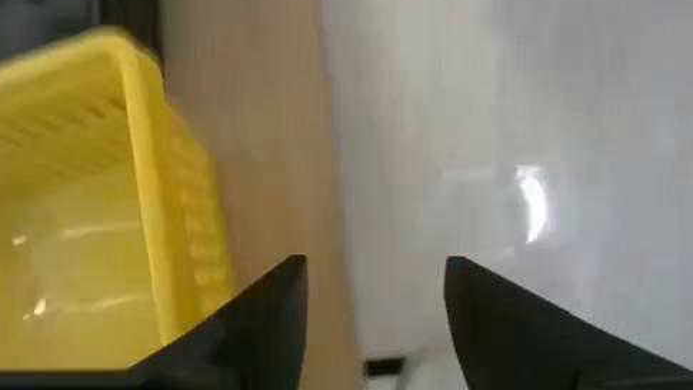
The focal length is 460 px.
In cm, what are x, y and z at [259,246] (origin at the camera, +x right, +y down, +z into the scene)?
(-3.1, 1.8, 16.2)

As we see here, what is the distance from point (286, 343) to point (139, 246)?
0.118 meters

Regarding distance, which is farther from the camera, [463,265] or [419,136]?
[419,136]

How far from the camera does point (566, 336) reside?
0.222 feet

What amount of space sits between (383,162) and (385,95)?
0.151ft

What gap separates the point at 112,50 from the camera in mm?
105

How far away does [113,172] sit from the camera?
0.177 metres

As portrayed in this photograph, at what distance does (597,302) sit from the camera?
277 mm

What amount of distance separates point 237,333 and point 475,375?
4.8cm

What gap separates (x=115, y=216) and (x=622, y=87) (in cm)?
29.0

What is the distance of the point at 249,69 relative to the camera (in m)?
0.169

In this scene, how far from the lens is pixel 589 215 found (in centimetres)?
28.2

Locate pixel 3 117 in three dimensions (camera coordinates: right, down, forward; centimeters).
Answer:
(-9.5, -2.1, 12.5)

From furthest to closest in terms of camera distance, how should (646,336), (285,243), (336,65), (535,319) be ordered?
(336,65) > (646,336) > (285,243) > (535,319)

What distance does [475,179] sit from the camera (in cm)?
29.8

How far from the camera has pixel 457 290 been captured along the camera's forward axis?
95mm

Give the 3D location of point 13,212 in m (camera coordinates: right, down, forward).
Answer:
(-0.138, 0.007, 0.187)

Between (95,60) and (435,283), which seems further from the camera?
(435,283)

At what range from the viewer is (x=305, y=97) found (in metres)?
0.164

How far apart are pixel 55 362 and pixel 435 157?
23.2 centimetres

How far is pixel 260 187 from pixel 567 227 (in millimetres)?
206

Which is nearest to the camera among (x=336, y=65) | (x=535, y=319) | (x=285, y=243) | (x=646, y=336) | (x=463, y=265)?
(x=535, y=319)

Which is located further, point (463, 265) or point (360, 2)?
point (360, 2)
